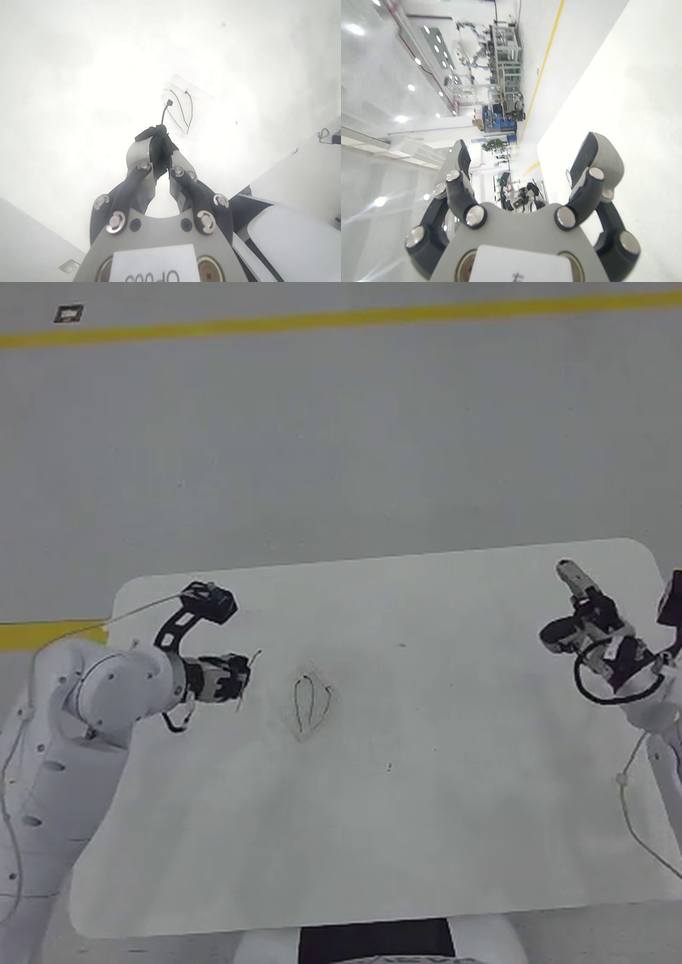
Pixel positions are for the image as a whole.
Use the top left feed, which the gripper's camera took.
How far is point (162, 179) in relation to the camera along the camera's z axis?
0.291m

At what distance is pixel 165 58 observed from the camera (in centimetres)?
22.9

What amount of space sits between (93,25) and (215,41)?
22.7 centimetres

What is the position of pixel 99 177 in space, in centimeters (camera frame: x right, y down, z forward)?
(-13.5, 7.9, 24.9)

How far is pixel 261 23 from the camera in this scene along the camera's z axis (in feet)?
0.848

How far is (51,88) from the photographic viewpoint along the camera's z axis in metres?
0.197

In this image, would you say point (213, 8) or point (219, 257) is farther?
point (213, 8)

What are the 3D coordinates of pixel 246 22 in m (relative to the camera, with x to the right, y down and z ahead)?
(0.173, -0.247, 0.250)

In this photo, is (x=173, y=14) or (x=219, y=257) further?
(x=173, y=14)

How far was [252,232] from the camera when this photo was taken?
354 mm

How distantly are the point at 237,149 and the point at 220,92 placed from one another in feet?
0.531

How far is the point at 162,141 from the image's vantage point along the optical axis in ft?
0.405

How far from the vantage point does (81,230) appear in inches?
10.41

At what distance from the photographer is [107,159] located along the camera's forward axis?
0.245 m

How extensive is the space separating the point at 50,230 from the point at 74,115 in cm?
25.1

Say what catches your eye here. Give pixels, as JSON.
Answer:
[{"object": "thin black zip tie", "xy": [170, 102]}]

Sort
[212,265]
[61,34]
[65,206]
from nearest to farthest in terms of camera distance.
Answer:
[212,265] → [61,34] → [65,206]

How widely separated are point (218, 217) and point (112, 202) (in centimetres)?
6.1
